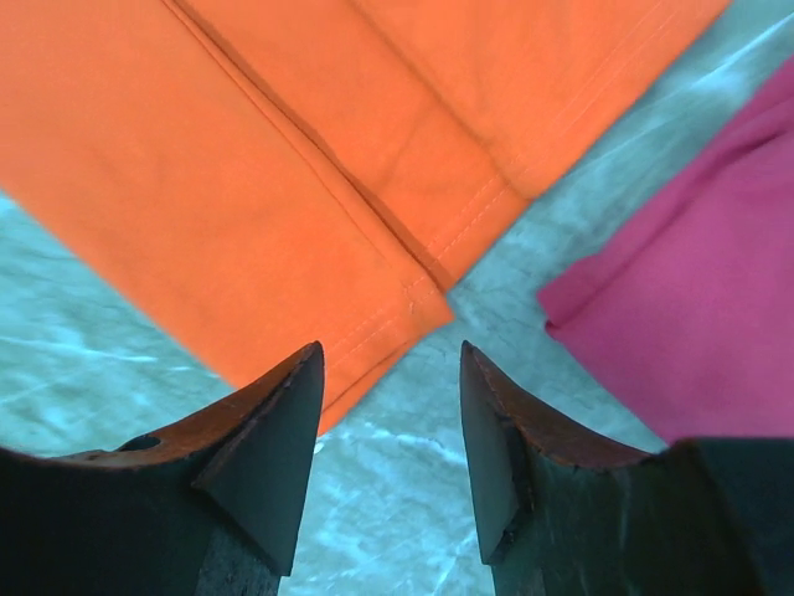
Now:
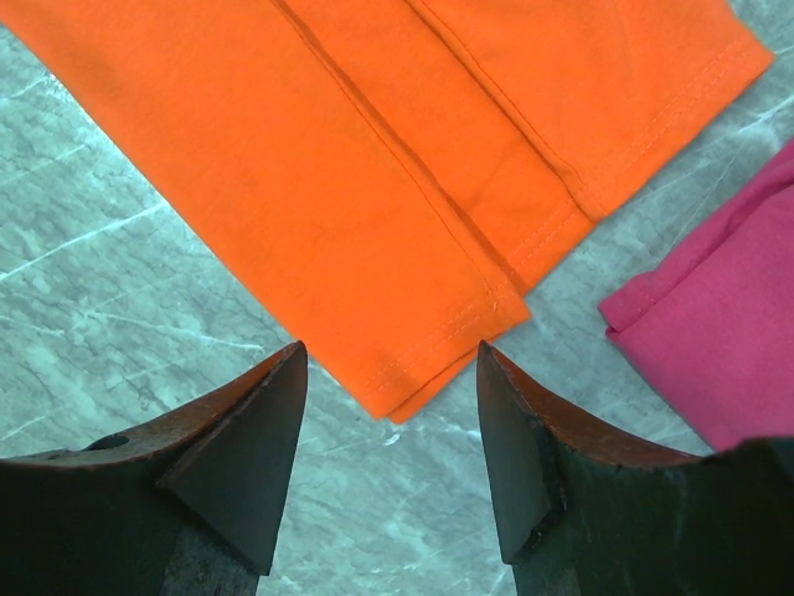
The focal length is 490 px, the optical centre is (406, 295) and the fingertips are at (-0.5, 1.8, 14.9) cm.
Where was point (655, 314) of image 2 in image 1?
[598, 304]
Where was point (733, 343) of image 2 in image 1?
[683, 334]
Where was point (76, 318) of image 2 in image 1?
out of view
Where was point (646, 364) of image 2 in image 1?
[590, 356]
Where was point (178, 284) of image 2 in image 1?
[45, 294]
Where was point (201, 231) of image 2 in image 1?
[59, 232]
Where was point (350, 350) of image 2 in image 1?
[252, 360]
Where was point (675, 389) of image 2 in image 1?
[621, 382]
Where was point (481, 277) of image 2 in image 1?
[395, 274]
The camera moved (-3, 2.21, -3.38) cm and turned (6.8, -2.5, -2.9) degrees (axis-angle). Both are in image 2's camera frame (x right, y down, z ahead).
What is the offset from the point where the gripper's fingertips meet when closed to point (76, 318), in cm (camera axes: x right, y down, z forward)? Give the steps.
In image 1: out of view, so can't triangulate
Estimated depth ≈ 25.3 cm
Right of the camera ≈ -17.3 cm
Down from the camera ≈ 1.2 cm
Offset = (right, down, depth) - fingertips = (-17.3, 1.2, 25.3) - (-0.5, 1.8, 14.9) = (-16.8, -0.6, 10.4) cm
Between the fingers? no
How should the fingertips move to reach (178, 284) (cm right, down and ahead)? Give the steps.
In image 1: (45, 294)
Lens distortion: small
With the camera's turn undone = (45, 294) rotated by (-6.8, 2.5, 2.9) degrees = (74, 334)
Parallax in x = 74 - 178 = -104 px
Pixels from centre = 74 - 406 = -332 px
Depth = (focal length · move right - pixels from centre · move ahead) / parallax = (490 · (-3) - (-332) · (-3.38)) / (-104) = (-1470 - 1122.16) / (-104) = -2592.16 / (-104) = 24.9 cm
Right of the camera = (x - centre x) · depth / focal length = (178 - 406) · 24.9 / 490 = -11.6 cm
Down from the camera = (y - centre y) · depth / focal length = (284 - 295) · 24.9 / 490 = -0.6 cm
Offset = (right, down, depth) - fingertips = (-11.6, -0.6, 24.9) - (-0.5, 1.8, 14.9) = (-11.1, -2.4, 10.0) cm
Between the fingers? no
